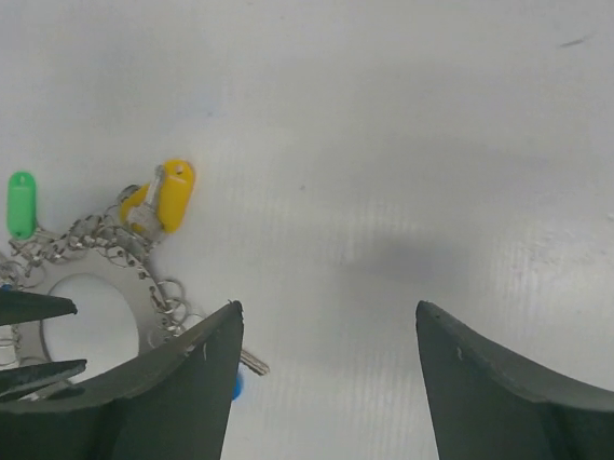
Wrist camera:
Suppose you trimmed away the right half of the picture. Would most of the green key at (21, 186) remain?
yes
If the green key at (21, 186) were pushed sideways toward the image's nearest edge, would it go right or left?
left
